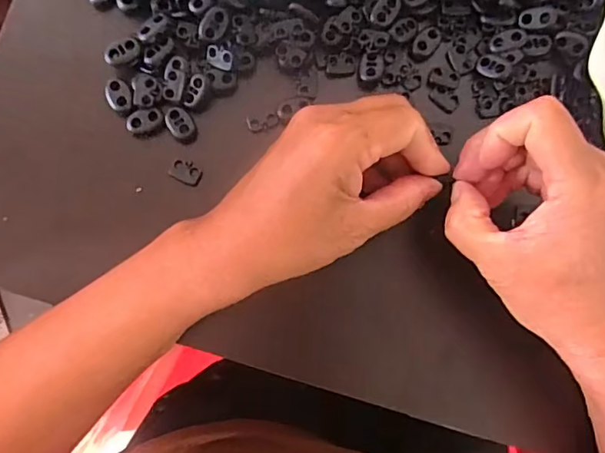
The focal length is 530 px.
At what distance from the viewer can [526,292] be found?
0.251 metres

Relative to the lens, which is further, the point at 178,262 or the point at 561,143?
the point at 178,262

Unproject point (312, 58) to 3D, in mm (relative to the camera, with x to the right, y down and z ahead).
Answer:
(6, -102, 322)

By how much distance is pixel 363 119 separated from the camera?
246mm

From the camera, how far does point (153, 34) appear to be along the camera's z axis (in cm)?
30.5

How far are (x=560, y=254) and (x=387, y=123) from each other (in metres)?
0.096

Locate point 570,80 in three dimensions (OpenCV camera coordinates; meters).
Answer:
(0.163, -0.089, 0.327)

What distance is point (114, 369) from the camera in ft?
0.822

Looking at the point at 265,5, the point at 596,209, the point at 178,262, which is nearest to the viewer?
the point at 596,209

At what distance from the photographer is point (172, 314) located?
0.249 metres

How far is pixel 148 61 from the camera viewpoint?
30.8cm

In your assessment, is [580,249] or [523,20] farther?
[523,20]

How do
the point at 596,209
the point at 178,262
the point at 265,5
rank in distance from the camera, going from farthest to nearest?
the point at 265,5, the point at 178,262, the point at 596,209

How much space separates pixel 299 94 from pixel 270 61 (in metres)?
0.030

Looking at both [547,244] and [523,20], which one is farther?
[523,20]

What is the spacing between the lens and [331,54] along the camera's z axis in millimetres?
321

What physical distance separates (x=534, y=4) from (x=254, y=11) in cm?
16.9

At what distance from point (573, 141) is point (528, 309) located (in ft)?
0.262

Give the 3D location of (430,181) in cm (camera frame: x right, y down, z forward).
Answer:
(6.6, -2.3, 27.4)

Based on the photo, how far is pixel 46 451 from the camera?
0.255m

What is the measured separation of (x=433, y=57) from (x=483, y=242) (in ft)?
0.439

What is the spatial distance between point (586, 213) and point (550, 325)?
56 millimetres

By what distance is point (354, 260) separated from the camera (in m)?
0.399
